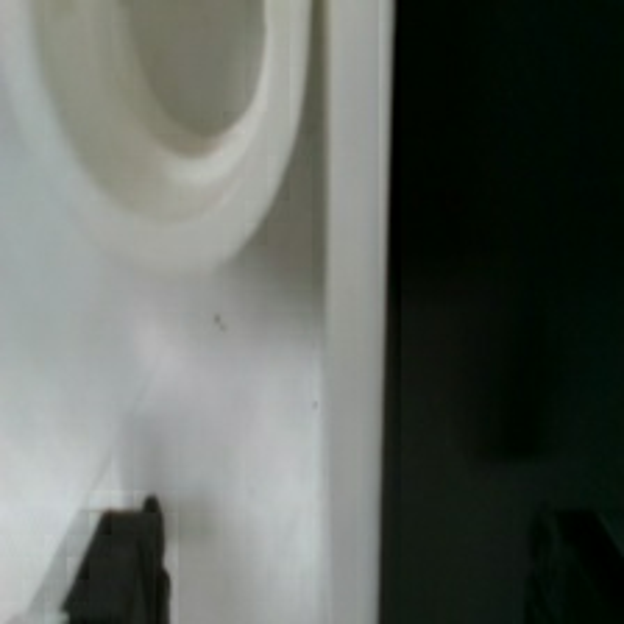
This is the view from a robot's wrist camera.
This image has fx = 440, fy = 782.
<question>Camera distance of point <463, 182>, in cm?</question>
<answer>7.1 cm</answer>
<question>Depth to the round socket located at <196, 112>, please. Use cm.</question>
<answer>7.5 cm</answer>
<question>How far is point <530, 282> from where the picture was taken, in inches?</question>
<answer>3.0 in</answer>
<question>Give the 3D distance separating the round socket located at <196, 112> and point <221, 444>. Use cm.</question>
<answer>3.7 cm</answer>
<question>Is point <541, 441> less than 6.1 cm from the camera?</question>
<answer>no</answer>
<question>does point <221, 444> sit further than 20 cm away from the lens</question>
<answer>no</answer>
